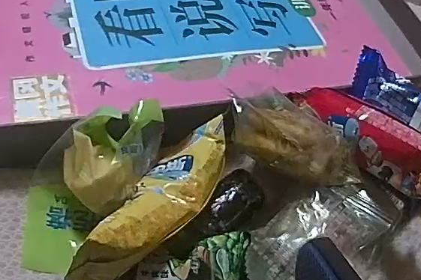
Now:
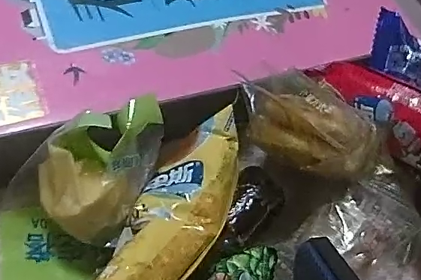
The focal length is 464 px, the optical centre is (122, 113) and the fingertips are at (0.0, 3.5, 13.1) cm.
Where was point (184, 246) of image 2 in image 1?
[169, 213]
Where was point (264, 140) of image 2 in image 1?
[245, 143]
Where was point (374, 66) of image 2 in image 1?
[354, 94]
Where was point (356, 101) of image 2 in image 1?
[328, 119]
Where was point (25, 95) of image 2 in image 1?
[59, 99]
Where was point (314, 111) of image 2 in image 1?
[283, 119]
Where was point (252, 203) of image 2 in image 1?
[234, 195]
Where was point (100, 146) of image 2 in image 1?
[113, 137]
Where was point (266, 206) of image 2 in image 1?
[247, 200]
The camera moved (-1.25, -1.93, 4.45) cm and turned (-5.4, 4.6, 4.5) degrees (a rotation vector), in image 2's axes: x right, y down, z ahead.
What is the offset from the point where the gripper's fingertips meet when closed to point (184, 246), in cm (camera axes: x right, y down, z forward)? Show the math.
Same point in image 1: (169, 213)
Lens distortion: small
Without the rotation = (169, 213) rotated by (5.4, -4.6, -4.5) degrees = (137, 165)
Shift in y = 165 - 246 = -81 px
Pixels from centre = 165 - 113 = 52 px
Depth = (focal length × move down - pixels from centre × move ahead) / shift = (464 × (-1.93) - 52 × 4.45) / (-81) = (-895.52 - 231.4) / (-81) = -1126.92 / (-81) = 13.9 cm
Right of the camera ≈ 1.9 cm
Down from the camera ≈ 4.2 cm
Offset = (right, down, depth) - fingertips = (1.9, 4.2, 13.9) - (0.0, 3.5, 13.1) = (1.9, 0.7, 0.8) cm
Between the fingers? maybe
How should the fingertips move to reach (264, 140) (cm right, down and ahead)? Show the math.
Same point in image 1: (245, 143)
Lens distortion: small
Without the rotation = (245, 143) rotated by (5.4, -4.6, -4.5) degrees = (206, 91)
Shift in x = 206 - 264 = -58 px
Pixels from centre = 206 - 122 = 84 px
Depth = (focal length × move right - pixels from centre × move ahead) / shift = (464 × (-1.25) - 84 × 4.45) / (-58) = (-580 - 373.8) / (-58) = -953.8 / (-58) = 16.4 cm
Right of the camera ≈ 5.2 cm
Down from the camera ≈ 1.0 cm
Offset = (right, down, depth) - fingertips = (5.2, 1.0, 16.4) - (0.0, 3.5, 13.1) = (5.2, -2.5, 3.3) cm
Between the fingers? no
